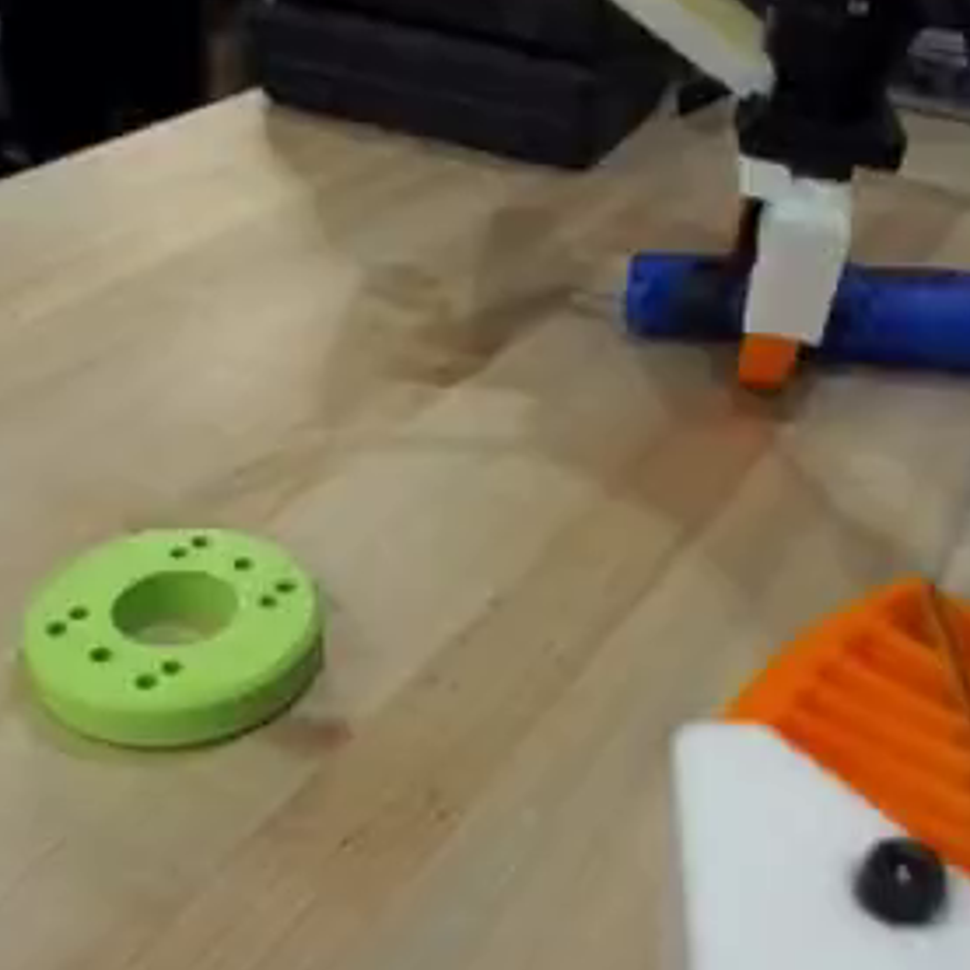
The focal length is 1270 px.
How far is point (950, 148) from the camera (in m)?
0.81
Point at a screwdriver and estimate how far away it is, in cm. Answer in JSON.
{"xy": [919, 320], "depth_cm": 60.0}
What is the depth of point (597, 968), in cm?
33.6
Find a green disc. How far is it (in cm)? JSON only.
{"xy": [173, 635], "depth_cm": 41.5}
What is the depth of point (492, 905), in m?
0.35
